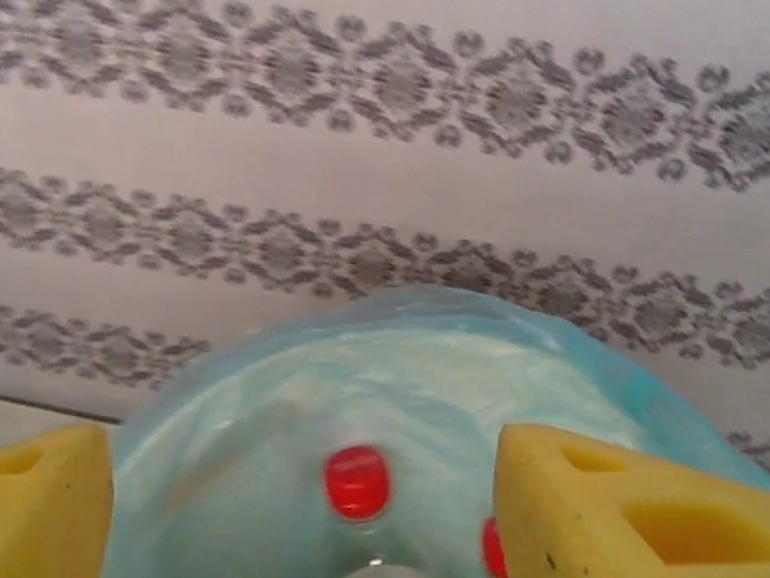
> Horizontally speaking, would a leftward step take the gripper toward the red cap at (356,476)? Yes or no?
No.
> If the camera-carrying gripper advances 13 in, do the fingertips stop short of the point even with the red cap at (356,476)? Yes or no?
No.
